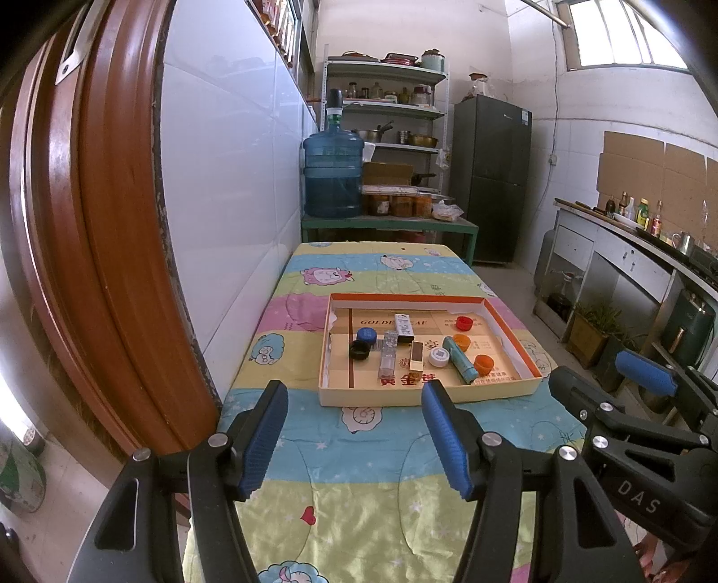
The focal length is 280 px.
Prompt: I'd like to know the distance between the spot at pixel column 183, row 208 and the spot at pixel column 487, row 189. Measure in centimeters. Round it.
Response: 225

Prompt: Okay, the spot at pixel column 279, row 320 versus the spot at pixel column 183, row 208: which one's closer to the camera?
Response: spot at pixel column 183, row 208

Prompt: does the spot at pixel column 487, row 189 sit closer to the lens than the spot at pixel column 260, row 367 does
True or false?
Response: false

Prompt: Check whether the distance from the camera to the spot at pixel column 367, row 216 exceeds 80 cm. True or false?
Response: true

Prompt: What's the distance from my viewpoint to the spot at pixel column 548, row 407 (centimeters)? Round it.
Response: 30

Prompt: Would you say the spot at pixel column 379, row 203 lies more than 300 cm from where the camera is? True or false?
Response: false

Prompt: Next, the distance between the spot at pixel column 379, row 203 and the spot at pixel column 279, row 320. Measure in centimeters. Round it.
Response: 89

